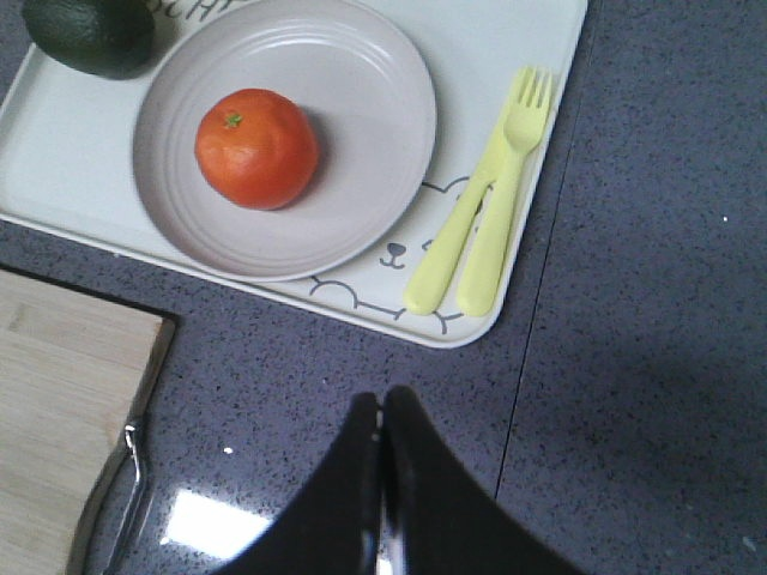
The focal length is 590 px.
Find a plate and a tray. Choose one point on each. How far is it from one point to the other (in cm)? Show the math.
Plate: at (331, 54), depth ≈ 41.1 cm
Tray: at (67, 120), depth ≈ 43.1 cm
Difference across the image ≈ 19.7 cm
Depth difference = 43.1 − 41.1 = 2.0 cm
Total distance = √(difference across the image² + depth difference²) = √(19.7² + 2.0²) = 19.8 cm
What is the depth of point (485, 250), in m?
0.346
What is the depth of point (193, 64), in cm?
42.1
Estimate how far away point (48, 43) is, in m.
0.395
